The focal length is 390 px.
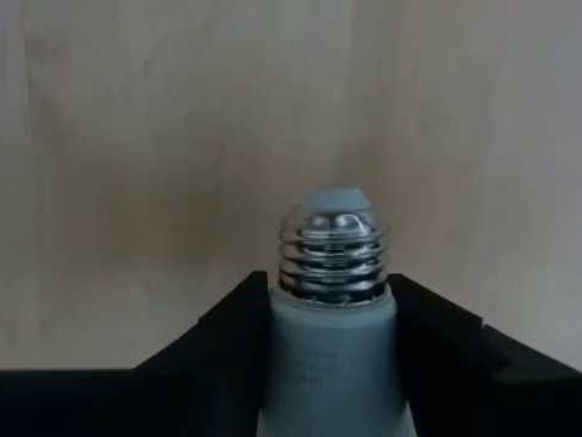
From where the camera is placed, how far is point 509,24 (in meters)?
0.123

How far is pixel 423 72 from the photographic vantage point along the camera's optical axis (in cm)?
12.2

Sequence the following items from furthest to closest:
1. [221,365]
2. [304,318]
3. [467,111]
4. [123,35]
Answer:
[467,111] > [123,35] > [304,318] > [221,365]

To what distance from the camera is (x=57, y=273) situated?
117 millimetres

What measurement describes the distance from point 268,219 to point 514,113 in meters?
0.089

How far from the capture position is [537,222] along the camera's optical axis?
145 millimetres

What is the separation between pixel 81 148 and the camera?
11.0 centimetres

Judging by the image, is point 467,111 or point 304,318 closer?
point 304,318

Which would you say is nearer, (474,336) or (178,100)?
(474,336)

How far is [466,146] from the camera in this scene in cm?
13.1

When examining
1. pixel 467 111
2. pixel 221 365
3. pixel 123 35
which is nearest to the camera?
pixel 221 365

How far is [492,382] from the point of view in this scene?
2.19 inches

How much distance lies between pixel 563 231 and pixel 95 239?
0.538 feet

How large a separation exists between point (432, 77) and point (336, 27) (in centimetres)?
3.4

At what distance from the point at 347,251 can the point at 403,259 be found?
0.067 meters

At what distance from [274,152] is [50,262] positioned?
7.5cm

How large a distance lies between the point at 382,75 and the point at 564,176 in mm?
79

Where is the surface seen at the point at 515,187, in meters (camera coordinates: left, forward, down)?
(-0.079, 0.139, -0.011)

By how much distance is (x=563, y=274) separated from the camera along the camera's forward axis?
0.154m

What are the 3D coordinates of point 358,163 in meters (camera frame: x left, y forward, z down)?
(-0.021, 0.126, -0.018)

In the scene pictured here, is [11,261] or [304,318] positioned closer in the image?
[304,318]

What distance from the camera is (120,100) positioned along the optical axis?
108 millimetres

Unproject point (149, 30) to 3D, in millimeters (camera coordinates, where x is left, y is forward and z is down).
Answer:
(38, 105, -50)
